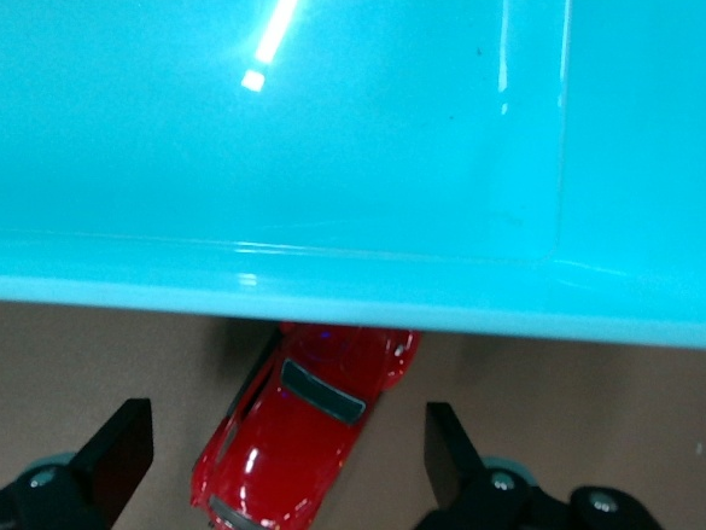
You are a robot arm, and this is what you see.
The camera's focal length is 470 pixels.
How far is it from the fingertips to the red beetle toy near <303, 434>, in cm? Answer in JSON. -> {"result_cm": 0.8}
